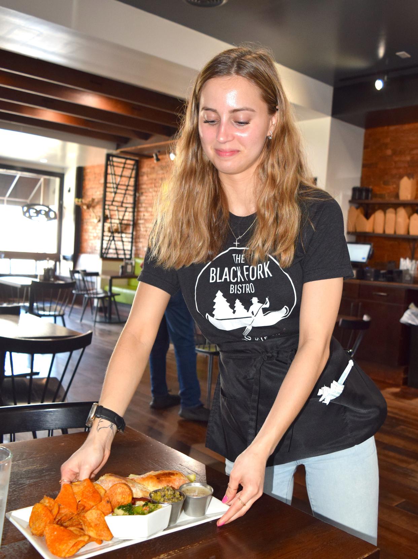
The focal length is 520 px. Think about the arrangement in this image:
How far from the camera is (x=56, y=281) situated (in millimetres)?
8055

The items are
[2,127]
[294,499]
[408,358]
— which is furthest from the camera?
[2,127]

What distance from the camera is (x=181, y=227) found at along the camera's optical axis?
51.0 inches

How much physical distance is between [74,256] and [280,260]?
11081 millimetres

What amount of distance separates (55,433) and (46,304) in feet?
24.9

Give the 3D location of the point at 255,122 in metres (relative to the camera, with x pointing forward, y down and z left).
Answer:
(1.14, -0.35, -0.10)

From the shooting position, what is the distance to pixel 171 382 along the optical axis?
16.3 ft

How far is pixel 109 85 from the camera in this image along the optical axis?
6102 millimetres

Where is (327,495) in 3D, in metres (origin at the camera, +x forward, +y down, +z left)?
(1.16, 0.48, -0.26)

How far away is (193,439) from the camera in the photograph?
3428mm

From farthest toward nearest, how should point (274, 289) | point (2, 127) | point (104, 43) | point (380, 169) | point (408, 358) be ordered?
point (2, 127) > point (380, 169) > point (408, 358) > point (104, 43) > point (274, 289)

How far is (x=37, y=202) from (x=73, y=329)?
5386 millimetres

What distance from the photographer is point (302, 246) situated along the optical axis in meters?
1.16

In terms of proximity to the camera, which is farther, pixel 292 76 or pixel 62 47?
pixel 292 76

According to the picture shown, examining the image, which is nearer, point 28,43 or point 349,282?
point 28,43

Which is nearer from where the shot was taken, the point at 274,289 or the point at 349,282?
the point at 274,289

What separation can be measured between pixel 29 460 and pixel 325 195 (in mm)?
873

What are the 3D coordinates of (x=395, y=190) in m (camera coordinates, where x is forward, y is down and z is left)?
(6.61, -1.13, -2.37)

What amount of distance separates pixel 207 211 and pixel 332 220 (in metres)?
0.31

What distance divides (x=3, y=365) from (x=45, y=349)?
0.43m

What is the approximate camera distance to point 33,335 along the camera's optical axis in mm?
2826

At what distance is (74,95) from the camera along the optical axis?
6.64 meters

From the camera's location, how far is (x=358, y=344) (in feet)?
14.5
